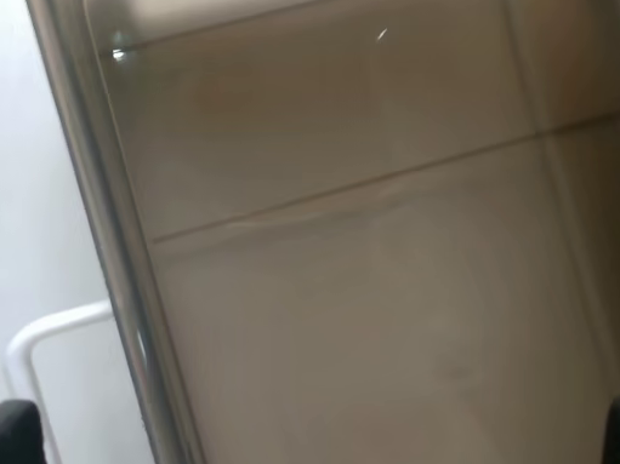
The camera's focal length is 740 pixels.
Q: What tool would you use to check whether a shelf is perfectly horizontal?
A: A spirit level
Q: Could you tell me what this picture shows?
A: It shows a beige surface with dark lines like tile joints, bordered by a shiny metal strip, with a white area and a curved white handle on the left and dark gripper tips at the lower edges.
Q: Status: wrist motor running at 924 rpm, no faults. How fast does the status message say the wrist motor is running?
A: The wrist motor is running at 924 rpm.
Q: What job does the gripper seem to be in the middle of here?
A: Unclear from this view
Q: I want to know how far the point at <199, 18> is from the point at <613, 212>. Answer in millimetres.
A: 165 mm
